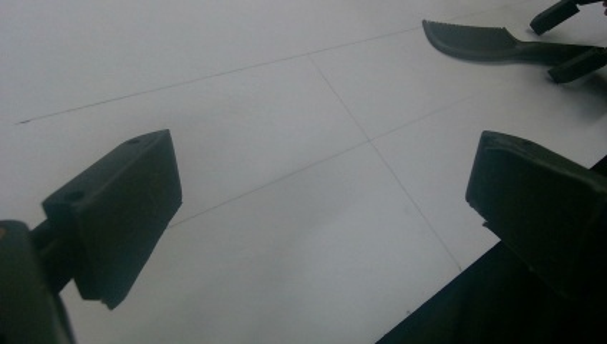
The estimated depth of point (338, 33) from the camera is twenty-eight centimetres.
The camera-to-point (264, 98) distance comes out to twenty-three centimetres.
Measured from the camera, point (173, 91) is twenty-one centimetres away.
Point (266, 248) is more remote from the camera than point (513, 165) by ten centimetres.
